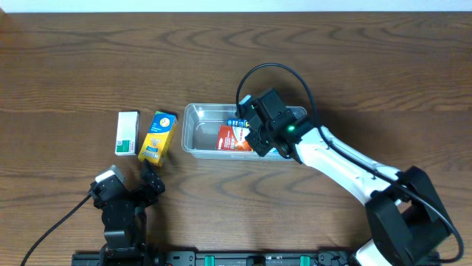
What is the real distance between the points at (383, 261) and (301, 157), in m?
0.223
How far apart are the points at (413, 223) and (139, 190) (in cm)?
50.1
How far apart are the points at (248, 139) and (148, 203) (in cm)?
26.4
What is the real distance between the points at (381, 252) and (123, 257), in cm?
45.1
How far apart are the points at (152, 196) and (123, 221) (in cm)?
14.0
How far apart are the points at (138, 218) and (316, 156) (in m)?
0.342
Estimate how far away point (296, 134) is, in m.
0.605
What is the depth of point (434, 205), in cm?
45.2
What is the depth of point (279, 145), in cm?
62.2
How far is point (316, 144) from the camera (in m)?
0.570
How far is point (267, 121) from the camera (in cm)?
68.6
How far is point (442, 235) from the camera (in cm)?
45.8
